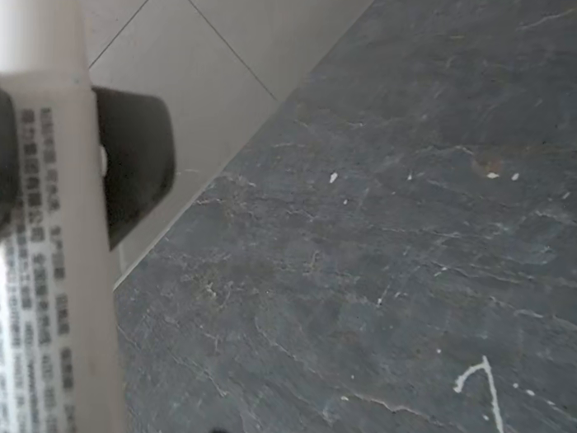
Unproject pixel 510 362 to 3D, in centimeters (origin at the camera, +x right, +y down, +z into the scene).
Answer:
(11.0, 7.2, 38.5)

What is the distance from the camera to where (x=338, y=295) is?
1.554ft

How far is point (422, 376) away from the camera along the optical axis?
1.330 ft

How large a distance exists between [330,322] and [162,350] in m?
0.17

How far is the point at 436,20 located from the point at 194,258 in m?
0.32

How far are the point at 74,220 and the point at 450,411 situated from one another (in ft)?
1.11

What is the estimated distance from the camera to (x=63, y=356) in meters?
0.08

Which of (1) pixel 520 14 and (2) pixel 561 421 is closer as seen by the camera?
(2) pixel 561 421

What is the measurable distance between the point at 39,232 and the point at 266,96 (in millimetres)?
692

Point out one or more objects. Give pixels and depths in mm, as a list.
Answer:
- white glue stick (49, 327): 81 mm

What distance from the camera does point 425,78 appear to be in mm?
557

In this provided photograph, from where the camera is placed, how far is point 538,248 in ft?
1.36

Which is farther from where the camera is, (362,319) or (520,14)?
(520,14)

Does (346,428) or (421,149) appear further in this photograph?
(421,149)

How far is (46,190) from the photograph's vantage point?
7.9 centimetres

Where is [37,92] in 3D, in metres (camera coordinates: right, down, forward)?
(-0.038, -0.017, 0.078)

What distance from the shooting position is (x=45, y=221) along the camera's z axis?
0.08 meters

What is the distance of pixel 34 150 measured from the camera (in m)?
0.08
